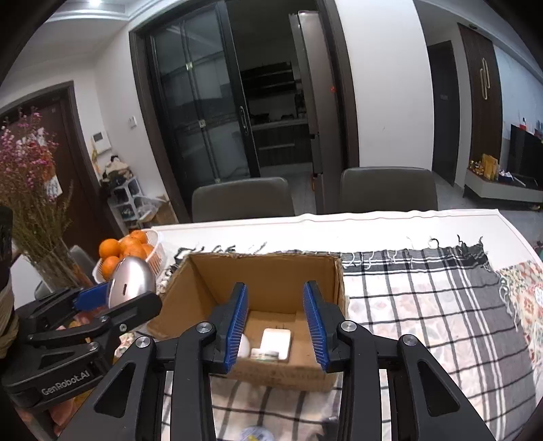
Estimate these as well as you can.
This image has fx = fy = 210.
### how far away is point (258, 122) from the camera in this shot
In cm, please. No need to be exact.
308

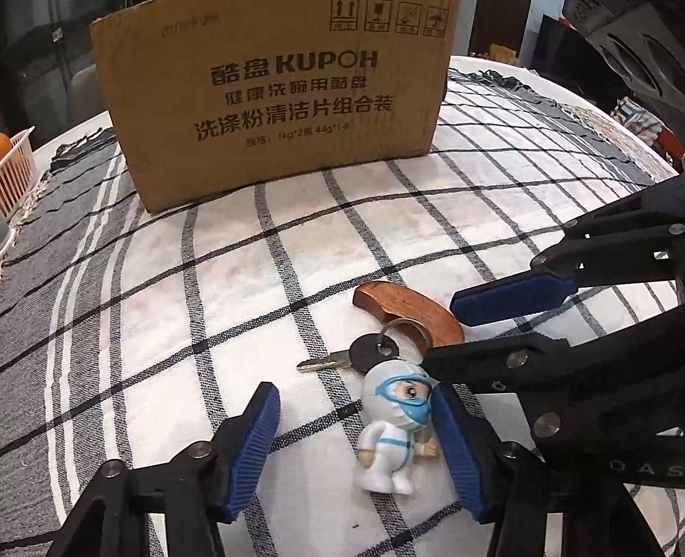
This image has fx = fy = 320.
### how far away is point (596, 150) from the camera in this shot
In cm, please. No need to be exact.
34

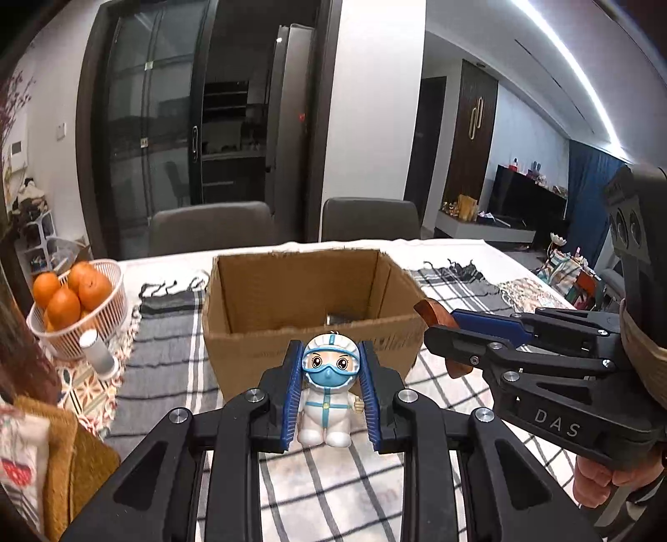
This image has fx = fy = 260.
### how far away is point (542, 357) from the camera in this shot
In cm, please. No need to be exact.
8

